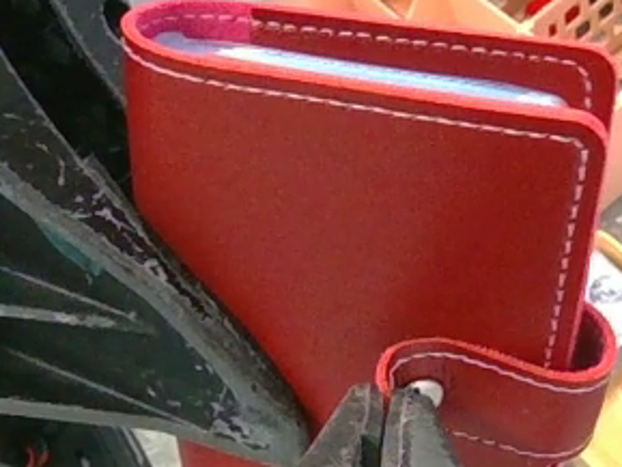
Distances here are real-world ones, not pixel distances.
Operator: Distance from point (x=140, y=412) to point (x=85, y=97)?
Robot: 57 millimeters
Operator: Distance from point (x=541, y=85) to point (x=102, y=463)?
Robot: 505 millimeters
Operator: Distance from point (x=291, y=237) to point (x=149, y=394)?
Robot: 49 millimeters
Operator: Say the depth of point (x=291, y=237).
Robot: 148 millimeters
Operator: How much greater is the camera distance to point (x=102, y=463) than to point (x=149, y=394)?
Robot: 408 millimeters
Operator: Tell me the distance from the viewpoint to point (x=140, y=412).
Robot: 177 millimeters
